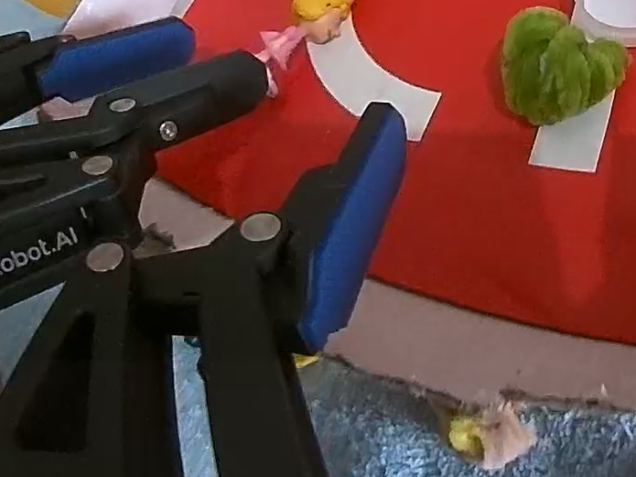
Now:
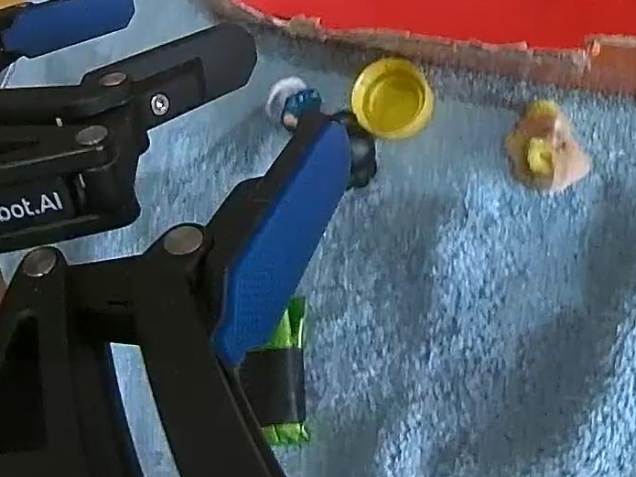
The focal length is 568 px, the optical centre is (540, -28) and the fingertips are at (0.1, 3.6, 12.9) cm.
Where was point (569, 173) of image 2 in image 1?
[506, 451]
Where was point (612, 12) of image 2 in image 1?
[577, 212]
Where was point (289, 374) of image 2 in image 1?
out of view
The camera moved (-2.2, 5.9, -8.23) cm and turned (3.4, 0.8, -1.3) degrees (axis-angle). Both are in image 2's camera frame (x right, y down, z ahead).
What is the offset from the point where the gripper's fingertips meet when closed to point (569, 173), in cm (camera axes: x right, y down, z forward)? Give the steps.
Match in image 1: (506, 451)
Lens distortion: too large to triangulate
Depth ≈ 17.7 cm
Right of the camera ≈ 1.0 cm
Down from the camera ≈ 6.6 cm
From the fingertips = (right, down, depth) - fingertips = (1.0, 6.6, 17.7) - (0.1, 3.6, 12.9) = (0.9, 3.0, 4.8) cm
Between the fingers? no
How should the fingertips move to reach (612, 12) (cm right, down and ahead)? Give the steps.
Match in image 1: (577, 212)
Lens distortion: noticeable, but triangulation still works here
Without the rotation = (577, 212) rotated by (-3.4, -0.8, 1.3) degrees = (564, 253)
Parallax in y = 253 - 12 = 241 px
Pixels from centre = 253 - (-28) = 281 px
Depth = (focal length × move down - pixels from centre × move ahead) / parallax = (568 × 5.9 - 281 × (-8.23)) / 241 = (3351.2 - (-2312.63)) / 241 = 5663.83 / 241 = 23.5 cm
Right of the camera = (x - centre x) × depth / focal length = (612 - 540) × 23.5 / 568 = 3.0 cm
Down from the camera = (y - centre y) × depth / focal length = (12 - (-28)) × 23.5 / 568 = 1.7 cm
From the fingertips = (right, down, depth) - fingertips = (3.0, 1.7, 23.5) - (0.1, 3.6, 12.9) = (2.9, -1.9, 10.6) cm
Between the fingers? no
